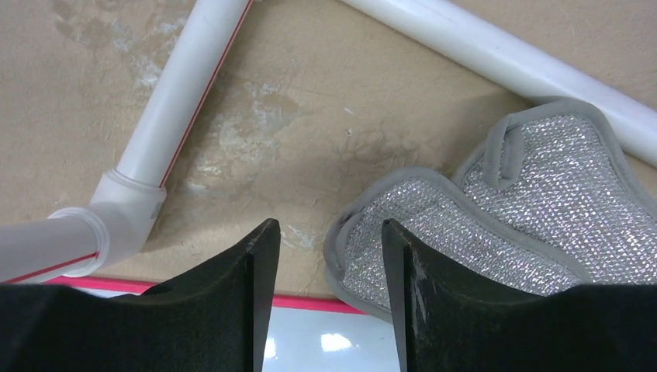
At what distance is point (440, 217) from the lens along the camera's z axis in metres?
0.19

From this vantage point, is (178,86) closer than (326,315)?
Yes

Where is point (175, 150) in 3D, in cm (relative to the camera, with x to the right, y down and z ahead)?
(-8.4, -2.0, 18.7)

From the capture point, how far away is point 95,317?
3.6 centimetres

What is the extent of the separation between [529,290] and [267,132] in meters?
0.18

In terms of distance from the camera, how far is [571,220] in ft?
0.61

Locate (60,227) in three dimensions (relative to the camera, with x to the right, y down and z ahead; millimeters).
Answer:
(-112, 17, 142)

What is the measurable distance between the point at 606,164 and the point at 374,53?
0.15 metres

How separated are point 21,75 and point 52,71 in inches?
0.73

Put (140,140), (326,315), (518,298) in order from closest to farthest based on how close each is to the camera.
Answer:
1. (518,298)
2. (140,140)
3. (326,315)

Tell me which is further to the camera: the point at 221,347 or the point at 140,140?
the point at 140,140

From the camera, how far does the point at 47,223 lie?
0.14 metres

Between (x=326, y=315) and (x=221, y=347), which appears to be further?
(x=326, y=315)

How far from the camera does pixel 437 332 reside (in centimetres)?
7.8

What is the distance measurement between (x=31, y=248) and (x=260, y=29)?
158 mm

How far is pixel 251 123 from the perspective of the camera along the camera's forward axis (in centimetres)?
20.6

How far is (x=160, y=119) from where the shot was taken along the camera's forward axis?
0.587 ft

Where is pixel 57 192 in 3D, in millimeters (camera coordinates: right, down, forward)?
(-165, 4, 206)

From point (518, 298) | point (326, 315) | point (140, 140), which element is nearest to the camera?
point (518, 298)

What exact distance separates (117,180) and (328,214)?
115 mm

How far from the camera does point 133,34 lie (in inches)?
8.15

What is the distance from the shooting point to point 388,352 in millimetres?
205

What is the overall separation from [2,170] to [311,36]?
0.20m
